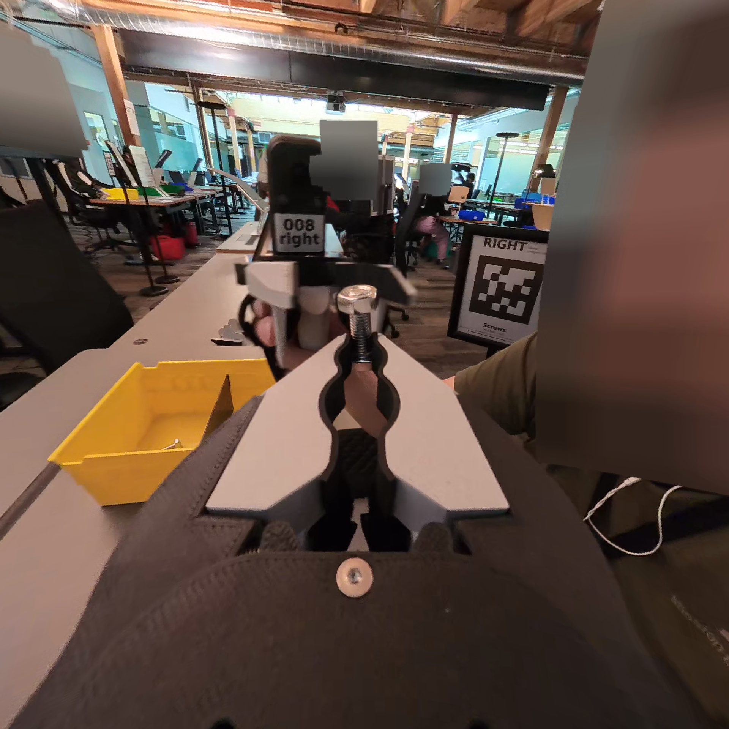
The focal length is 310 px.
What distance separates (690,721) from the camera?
0.040 m

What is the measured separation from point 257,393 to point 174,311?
0.673m

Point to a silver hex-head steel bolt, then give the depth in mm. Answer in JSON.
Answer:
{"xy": [357, 315], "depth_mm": 129}

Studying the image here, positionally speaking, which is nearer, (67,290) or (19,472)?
(19,472)

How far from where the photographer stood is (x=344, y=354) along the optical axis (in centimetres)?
12.0

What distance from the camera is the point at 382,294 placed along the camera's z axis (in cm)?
15.8

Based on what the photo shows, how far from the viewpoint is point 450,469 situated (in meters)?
0.072

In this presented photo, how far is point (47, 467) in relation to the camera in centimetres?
44.8

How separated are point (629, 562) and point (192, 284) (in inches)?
58.81

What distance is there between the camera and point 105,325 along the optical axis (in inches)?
39.26

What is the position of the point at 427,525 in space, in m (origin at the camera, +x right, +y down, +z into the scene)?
(0.013, 0.032, 0.061)

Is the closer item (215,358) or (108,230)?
(215,358)

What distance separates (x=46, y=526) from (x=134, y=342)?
585 mm

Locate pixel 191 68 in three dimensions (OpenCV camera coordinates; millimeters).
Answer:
(-2623, -4505, 4649)

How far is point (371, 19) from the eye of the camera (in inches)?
167.40

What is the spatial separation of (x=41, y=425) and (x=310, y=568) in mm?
720

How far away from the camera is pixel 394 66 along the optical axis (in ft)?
16.173

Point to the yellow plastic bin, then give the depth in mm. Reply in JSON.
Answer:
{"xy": [130, 429], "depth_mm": 479}

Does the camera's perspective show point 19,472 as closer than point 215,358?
Yes
